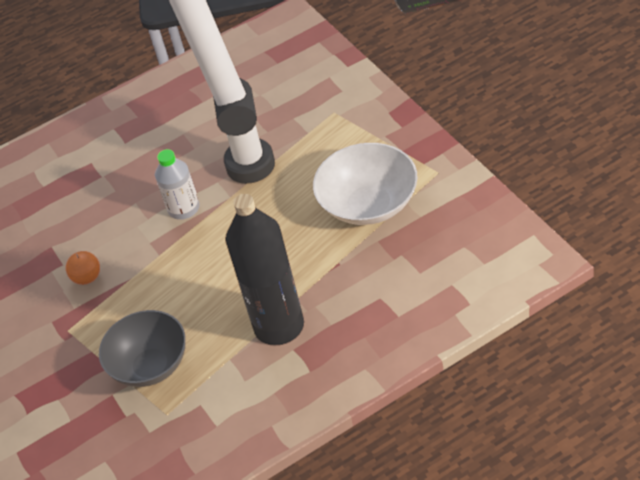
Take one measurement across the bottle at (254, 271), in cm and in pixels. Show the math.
Actual size ~ 8.5 cm
Edges: (236, 277), (288, 261)
Size in pixels = sqrt((288 - 236)**2 + (277 - 261)**2) = 54 px
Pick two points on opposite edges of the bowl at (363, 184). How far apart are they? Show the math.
Actual size ~ 18.2 cm
Edges: (313, 184), (415, 184)
Size in pixels = 415 - 313 = 102 px
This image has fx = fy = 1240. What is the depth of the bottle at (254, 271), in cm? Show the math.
Depth = focal length * actual size / size in pixels = 1240 * 8.5 / 54 = 195.2 cm
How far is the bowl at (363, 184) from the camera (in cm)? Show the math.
Depth = focal length * actual size / size in pixels = 1240 * 18.2 / 102 = 221.3 cm
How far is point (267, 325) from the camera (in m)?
2.01
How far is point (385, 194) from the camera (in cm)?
223.5
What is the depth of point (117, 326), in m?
2.07
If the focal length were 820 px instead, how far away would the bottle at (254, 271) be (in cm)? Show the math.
Depth = focal length * actual size / size in pixels = 820 * 8.5 / 54 = 129.1 cm
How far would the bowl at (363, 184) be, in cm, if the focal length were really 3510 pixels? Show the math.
Depth = focal length * actual size / size in pixels = 3510 * 18.2 / 102 = 626.3 cm
